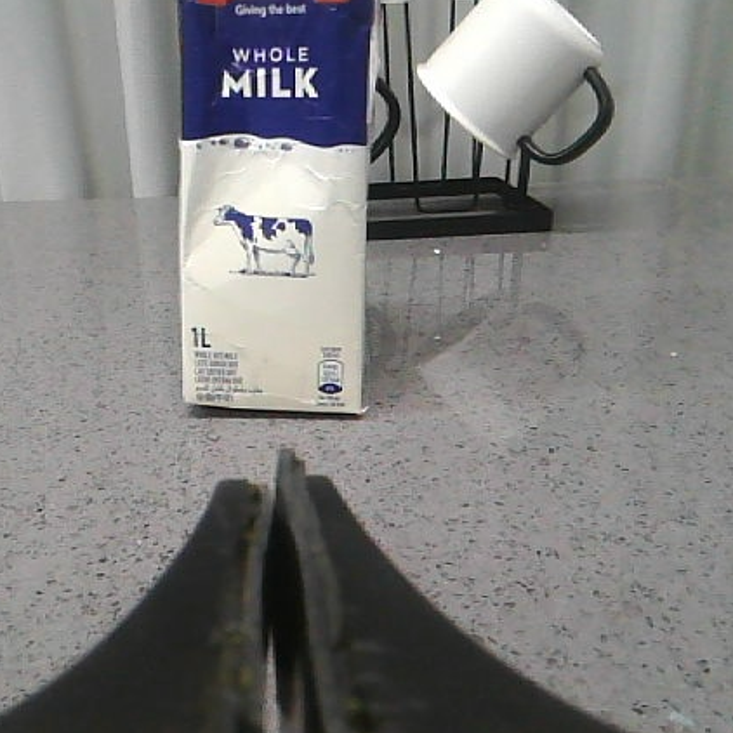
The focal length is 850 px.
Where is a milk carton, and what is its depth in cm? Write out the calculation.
Position in the image: (277, 32)
Edge pixels: (181, 187), (365, 187)
Apparent size = 365 − 181 = 184 px
Real size ≈ 6.9 cm
Distance from the camera = focal length × real size ÷ apparent size = 850 × 6.9 ÷ 184 = 31.9 cm
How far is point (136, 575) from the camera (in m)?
0.26
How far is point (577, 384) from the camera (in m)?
0.37
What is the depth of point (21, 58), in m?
0.74
